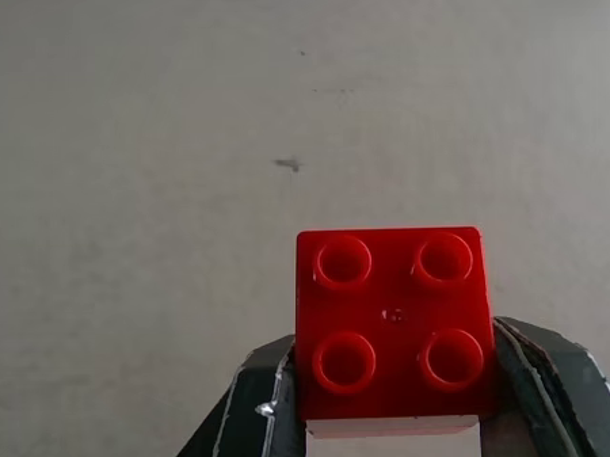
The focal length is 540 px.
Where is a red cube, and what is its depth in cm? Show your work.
Position in the image: (392, 311)
Endpoints: (295, 334), (490, 328)
Apparent size = √((490 - 295)² + (334 - 328)²) = 195 px
Actual size ≈ 3.1 cm
Depth = focal length · actual size / apparent size = 540 · 3.1 / 195 = 8.6 cm
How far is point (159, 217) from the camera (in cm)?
16.8
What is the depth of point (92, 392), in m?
0.14
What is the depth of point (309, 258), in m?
0.09
